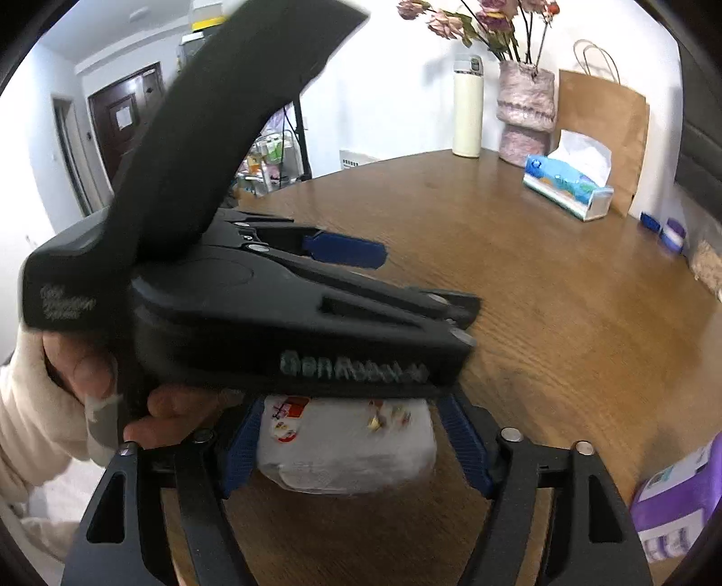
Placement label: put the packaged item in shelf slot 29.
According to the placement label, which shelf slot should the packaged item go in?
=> It should go in shelf slot 29.
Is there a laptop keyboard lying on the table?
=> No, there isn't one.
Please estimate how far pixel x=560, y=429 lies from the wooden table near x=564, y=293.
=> 0.126 m
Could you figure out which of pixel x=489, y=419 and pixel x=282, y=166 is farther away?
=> pixel x=282, y=166
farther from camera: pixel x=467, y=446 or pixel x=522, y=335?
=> pixel x=522, y=335
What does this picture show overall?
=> A hand-held black gripper is positioned around a pale, shiny packaged item over a wooden table, with a vase of flowers and other household things further back.
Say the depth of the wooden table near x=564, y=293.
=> 0.187 m
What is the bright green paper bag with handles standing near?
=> The paper bag is brown, not green.
